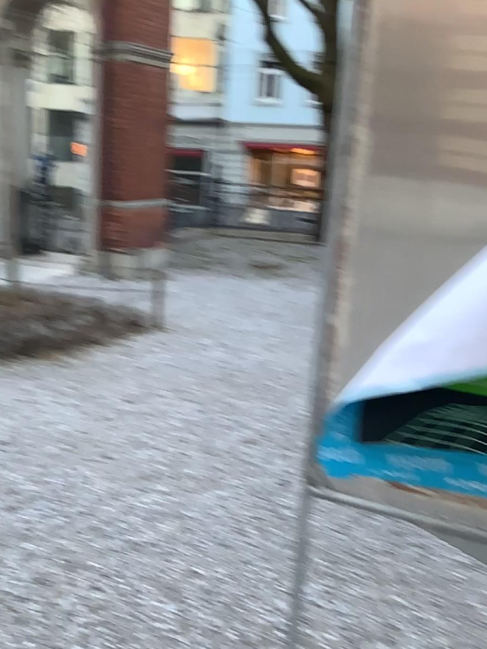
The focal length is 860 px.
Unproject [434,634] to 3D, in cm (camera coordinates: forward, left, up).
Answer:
(290, -65, -105)

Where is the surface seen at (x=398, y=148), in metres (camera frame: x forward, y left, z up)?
(1.41, -0.25, 0.28)

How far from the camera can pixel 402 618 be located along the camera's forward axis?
301cm

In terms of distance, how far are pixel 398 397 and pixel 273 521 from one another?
2464mm

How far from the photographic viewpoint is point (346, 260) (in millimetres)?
1482

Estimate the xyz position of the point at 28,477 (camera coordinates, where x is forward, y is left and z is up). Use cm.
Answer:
(409, 105, -75)

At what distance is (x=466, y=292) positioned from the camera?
127 cm

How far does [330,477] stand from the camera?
5.09 ft

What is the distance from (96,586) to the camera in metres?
3.07

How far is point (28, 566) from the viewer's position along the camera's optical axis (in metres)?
3.18

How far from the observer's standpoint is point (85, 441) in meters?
4.67

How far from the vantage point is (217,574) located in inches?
128

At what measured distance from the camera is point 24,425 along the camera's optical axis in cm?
488

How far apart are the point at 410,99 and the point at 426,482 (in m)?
0.63
